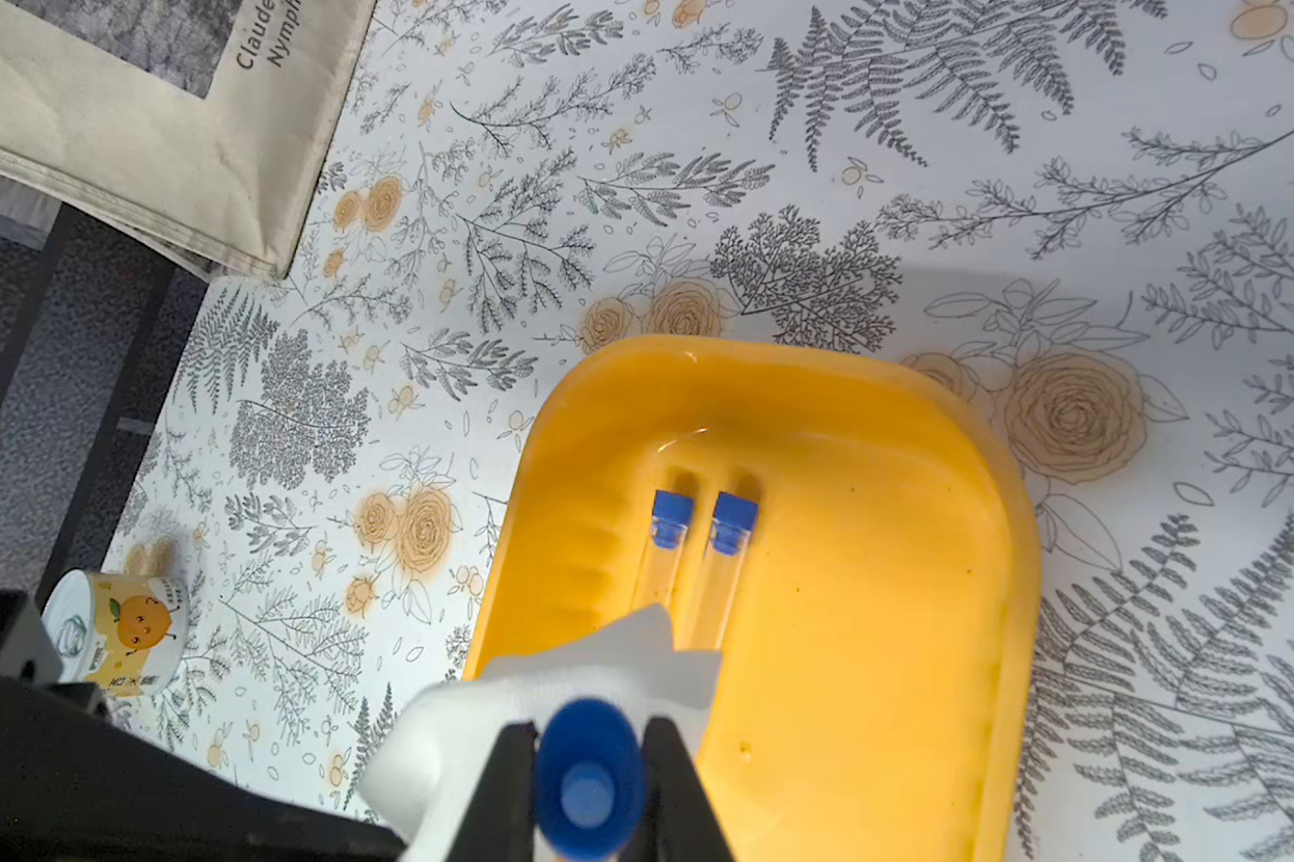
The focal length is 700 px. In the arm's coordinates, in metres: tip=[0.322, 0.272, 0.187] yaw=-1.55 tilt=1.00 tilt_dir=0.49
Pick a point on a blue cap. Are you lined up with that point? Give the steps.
Blue cap: pixel (585, 761)
Spot straight below the gripper: (581, 760)
Gap right in the picture ≈ 0.005 m
Gap up in the picture ≈ 0.001 m
Picture right, in the arm's axes = (cos(yaw), sin(yaw)) = (cos(-1.55), sin(-1.55)) = (0.021, -1.000)
Picture up, in the arm's axes = (-sin(yaw), cos(yaw)) = (1.000, 0.021)
Move = gap right × picture right + gap up × picture up = 0.005 × (0.021, -1.000) + 0.001 × (1.000, 0.021) = (0.001, -0.005) m
New position = tip + move = (0.322, 0.272) + (0.001, -0.005) = (0.323, 0.267) m
Distance to move = √(0.001² + (-0.005)²) = 0.005 m
Lined up (within 0.02 m)? 0.005 < 0.02, so yes
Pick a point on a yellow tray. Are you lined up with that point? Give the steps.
Yellow tray: pixel (869, 709)
Spot straight below the gripper: (581, 760)
Gap right in the picture ≈ -0.006 m, after correcting for the viewing angle (in raw pixels, the point is right of the landing spot)
Gap up in the picture ≈ -0.001 m
Picture right, in the arm's axes = (cos(yaw), sin(yaw)) = (cos(-1.55), sin(-1.55)) = (0.021, -1.000)
Picture up, in the arm's axes = (-sin(yaw), cos(yaw)) = (1.000, 0.021)
Move = gap right × picture right + gap up × picture up = -0.006 × (0.021, -1.000) + (-0.001) × (1.000, 0.021) = (-0.001, 0.006) m
New position = tip + move = (0.322, 0.272) + (-0.001, 0.006) = (0.321, 0.278) m
Distance to move = √((-0.001)² + 0.006²) = 0.006 m
Lined up (within 0.02 m)? 0.006 < 0.02, so yes
